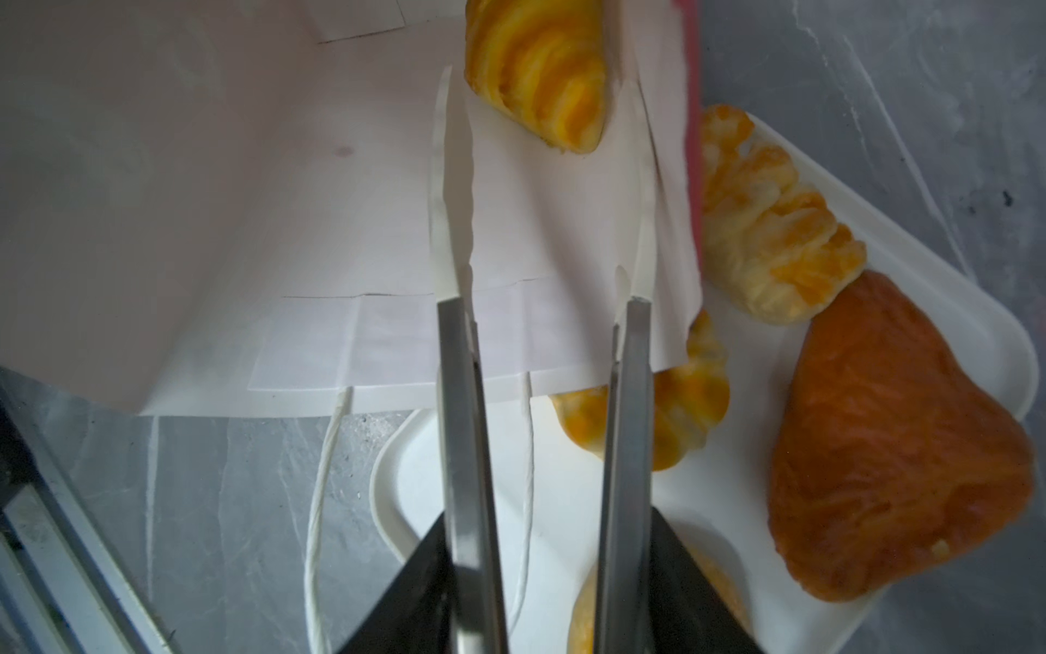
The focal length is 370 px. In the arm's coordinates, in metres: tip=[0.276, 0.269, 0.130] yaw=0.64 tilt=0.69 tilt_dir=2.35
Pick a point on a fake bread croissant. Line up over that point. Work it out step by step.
Fake bread croissant: pixel (538, 74)
Spot straight below the gripper: (565, 459)
Gap right in the image ≈ -0.007 m
Gap up in the image ≈ 0.173 m
Image right, in the arm's axes = (cos(yaw), sin(yaw)) = (cos(0.64), sin(0.64)) = (0.802, 0.597)
Image up, in the arm's axes = (-sin(yaw), cos(yaw)) = (-0.597, 0.802)
Move = gap right * image right + gap up * image up = -0.007 * (0.802, 0.597) + 0.173 * (-0.597, 0.802) = (-0.109, 0.135) m
New position = tip + move = (0.276, 0.269) + (-0.109, 0.135) = (0.167, 0.404) m
Length of the move = sqrt((-0.109)^2 + 0.135^2) = 0.174 m
Lined up before the move (within 0.02 m)? 0.174 >= 0.02, so no
